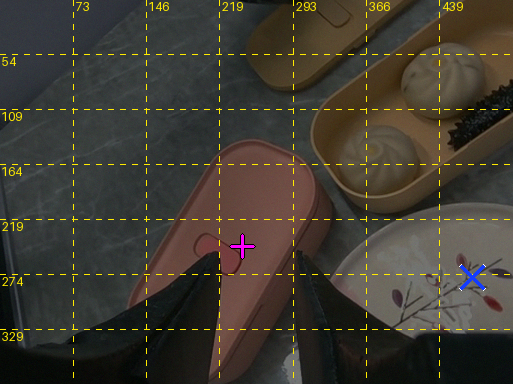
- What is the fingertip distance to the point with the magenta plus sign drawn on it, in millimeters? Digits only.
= 158
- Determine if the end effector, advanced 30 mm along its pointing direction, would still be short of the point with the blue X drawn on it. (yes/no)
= Yes
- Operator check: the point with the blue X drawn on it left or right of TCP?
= right
